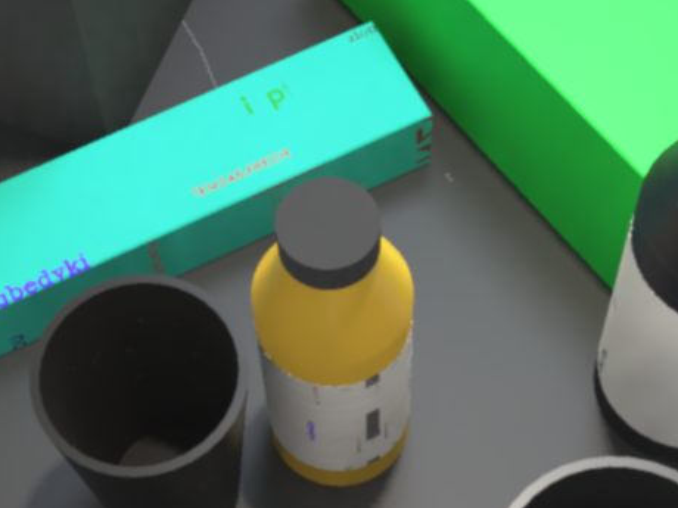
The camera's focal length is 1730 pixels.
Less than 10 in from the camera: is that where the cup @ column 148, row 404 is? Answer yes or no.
no
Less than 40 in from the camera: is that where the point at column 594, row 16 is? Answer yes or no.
yes
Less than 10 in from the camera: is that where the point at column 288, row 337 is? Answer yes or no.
no
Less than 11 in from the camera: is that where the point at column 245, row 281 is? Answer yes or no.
no
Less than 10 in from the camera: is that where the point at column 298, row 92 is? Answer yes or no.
no
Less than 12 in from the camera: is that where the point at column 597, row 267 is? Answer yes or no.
no
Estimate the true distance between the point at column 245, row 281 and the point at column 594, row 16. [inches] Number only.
6.3
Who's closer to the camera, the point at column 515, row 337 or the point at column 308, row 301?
point at column 308, row 301
